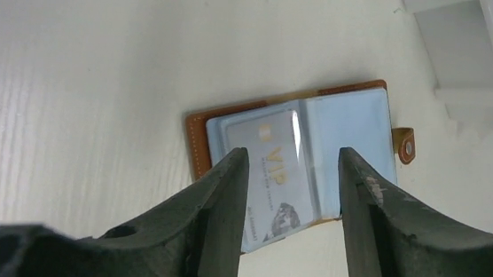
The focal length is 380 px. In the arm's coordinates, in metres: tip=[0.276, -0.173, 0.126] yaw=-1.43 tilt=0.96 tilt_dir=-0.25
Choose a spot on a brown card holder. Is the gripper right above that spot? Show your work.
Brown card holder: at (196, 120)
Where the gripper would land: (212, 134)
Error right in the image ≈ -0.010 m
Error up in the image ≈ 0.009 m
Image right, in the arm's axes = (cos(yaw), sin(yaw)) = (cos(-1.43), sin(-1.43)) = (0.140, -0.990)
Image up, in the arm's axes = (-sin(yaw), cos(yaw)) = (0.990, 0.140)
Move = error right × image right + error up × image up = -0.010 × (0.140, -0.990) + 0.009 × (0.990, 0.140) = (0.008, 0.011) m
New position = tip + move = (0.276, -0.173) + (0.008, 0.011) = (0.284, -0.162) m
Distance to move = √(0.008² + 0.011²) = 0.014 m
Lined up (within 0.02 m)? 0.014 < 0.02, so yes
